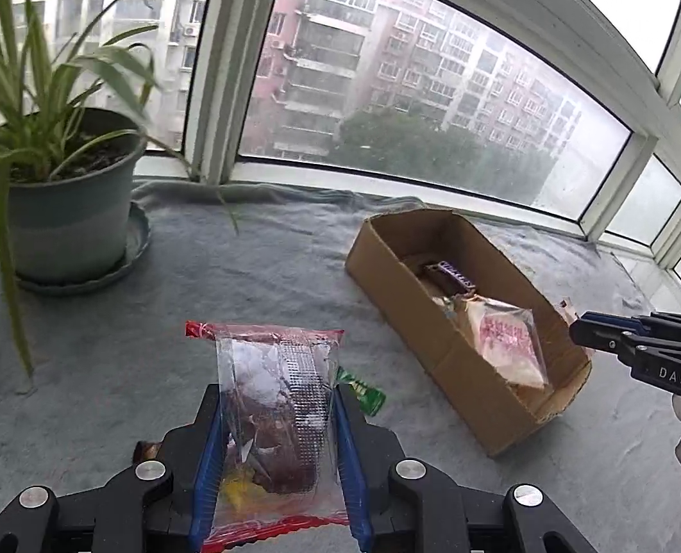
The spot at pixel (603, 393): how much farther than the spot at pixel (104, 378)? Use centimetres.
=> 20.1 centimetres
What's the camera's distance to the spot at pixel (25, 241)? Use centimetres.
=> 22.4 centimetres
How much is the distance from the spot at pixel (68, 38) to the spot at pixel (104, 378)? Use centimetres.
=> 36.3 centimetres
What depth would a depth sensor at the camera report for the spot at pixel (395, 409)? Use centimetres.
=> 31.1 centimetres
